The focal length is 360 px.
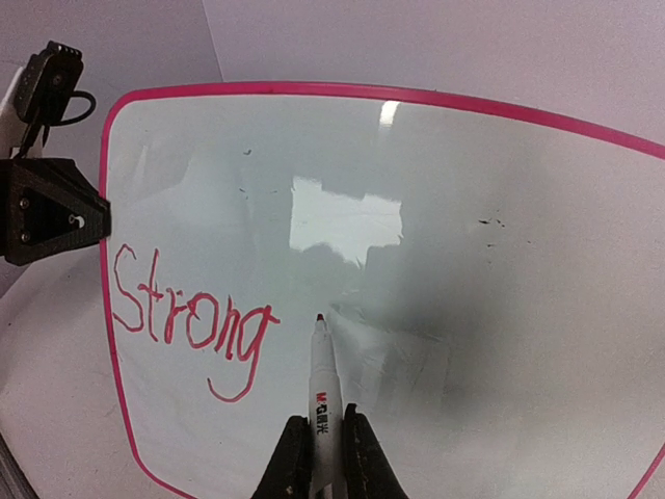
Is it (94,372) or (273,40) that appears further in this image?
(273,40)

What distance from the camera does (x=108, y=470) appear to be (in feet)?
0.851

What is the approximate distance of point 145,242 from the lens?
18.2 cm

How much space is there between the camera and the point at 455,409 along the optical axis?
152mm

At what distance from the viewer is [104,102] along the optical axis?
55.0 cm

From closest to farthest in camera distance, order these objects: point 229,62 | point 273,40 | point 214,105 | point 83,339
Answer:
point 214,105, point 83,339, point 273,40, point 229,62

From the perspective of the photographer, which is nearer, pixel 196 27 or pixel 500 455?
pixel 500 455

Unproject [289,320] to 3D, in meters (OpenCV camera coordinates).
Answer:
(-0.017, 0.034, 0.167)

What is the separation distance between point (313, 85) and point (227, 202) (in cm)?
6.7

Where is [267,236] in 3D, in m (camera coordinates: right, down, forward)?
(-0.026, -0.006, 0.162)

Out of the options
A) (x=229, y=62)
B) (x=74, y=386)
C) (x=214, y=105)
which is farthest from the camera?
(x=229, y=62)

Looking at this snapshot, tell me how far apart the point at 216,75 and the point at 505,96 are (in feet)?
2.120

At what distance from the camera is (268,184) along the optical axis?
0.516 feet

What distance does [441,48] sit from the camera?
0.471 metres

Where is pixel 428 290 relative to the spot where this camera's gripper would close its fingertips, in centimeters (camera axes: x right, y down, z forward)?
(4.1, -3.3, 5.3)

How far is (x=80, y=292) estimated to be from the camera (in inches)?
16.62

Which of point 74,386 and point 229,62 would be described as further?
point 229,62

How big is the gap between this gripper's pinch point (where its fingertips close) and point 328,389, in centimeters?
1.2

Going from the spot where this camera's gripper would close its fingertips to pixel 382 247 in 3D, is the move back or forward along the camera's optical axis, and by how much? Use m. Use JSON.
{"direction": "forward", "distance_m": 0.055}

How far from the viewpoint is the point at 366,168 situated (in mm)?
145

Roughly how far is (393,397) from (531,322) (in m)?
0.073

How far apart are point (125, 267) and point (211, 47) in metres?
0.731

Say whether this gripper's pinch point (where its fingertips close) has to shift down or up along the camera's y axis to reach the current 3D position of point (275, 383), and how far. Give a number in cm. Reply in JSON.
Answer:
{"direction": "down", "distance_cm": 1.9}

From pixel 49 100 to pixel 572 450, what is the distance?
38.4 centimetres

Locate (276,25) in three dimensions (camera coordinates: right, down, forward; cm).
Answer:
(-9.3, -42.8, 59.2)

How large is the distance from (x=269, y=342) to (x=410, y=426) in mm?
83

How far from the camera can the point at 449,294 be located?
0.144 m
